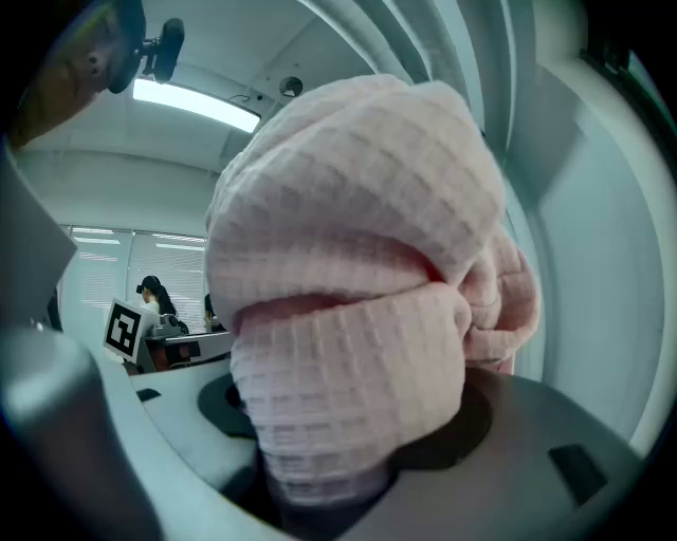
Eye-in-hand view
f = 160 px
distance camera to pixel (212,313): 155.2 cm.
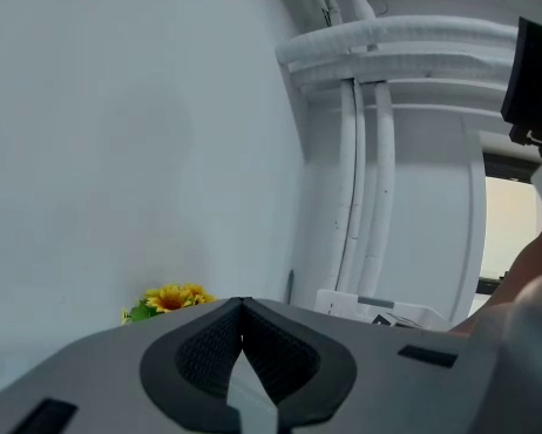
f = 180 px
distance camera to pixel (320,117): 118.5 cm.
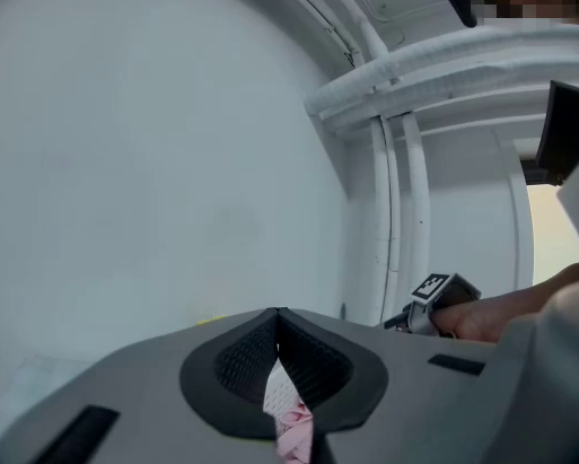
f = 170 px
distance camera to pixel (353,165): 122.6 cm.
